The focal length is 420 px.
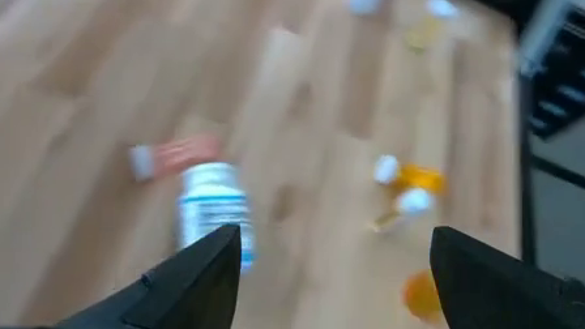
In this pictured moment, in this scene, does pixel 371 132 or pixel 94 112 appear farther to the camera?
pixel 371 132

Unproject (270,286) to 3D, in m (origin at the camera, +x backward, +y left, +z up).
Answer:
(-0.341, 0.017, -0.099)

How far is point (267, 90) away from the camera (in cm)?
42.7

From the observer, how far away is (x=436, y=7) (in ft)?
1.533

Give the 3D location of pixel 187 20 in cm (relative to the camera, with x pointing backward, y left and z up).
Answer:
(-43.8, 10.7, 14.7)

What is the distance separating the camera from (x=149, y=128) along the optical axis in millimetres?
372

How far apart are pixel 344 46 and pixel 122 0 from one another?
0.779 ft

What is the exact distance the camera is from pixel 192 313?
0.070m

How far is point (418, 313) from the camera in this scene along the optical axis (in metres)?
0.364

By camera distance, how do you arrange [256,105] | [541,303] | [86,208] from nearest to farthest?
[541,303]
[86,208]
[256,105]

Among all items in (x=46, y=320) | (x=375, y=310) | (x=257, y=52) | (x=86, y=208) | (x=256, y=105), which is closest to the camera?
(x=46, y=320)

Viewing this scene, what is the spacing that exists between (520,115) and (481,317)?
20.24 inches

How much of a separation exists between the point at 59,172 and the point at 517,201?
0.448m

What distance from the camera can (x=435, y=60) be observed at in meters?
0.521

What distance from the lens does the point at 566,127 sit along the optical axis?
2.403 ft

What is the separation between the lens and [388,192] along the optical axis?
1.356 ft

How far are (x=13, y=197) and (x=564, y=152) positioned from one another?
197.7 centimetres

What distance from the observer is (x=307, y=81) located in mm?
447

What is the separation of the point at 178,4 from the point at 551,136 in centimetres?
68.1

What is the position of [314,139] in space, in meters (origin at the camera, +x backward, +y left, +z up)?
(-0.417, -0.022, 0.025)

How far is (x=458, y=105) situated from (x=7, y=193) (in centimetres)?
45.6

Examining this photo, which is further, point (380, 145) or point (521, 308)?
point (380, 145)
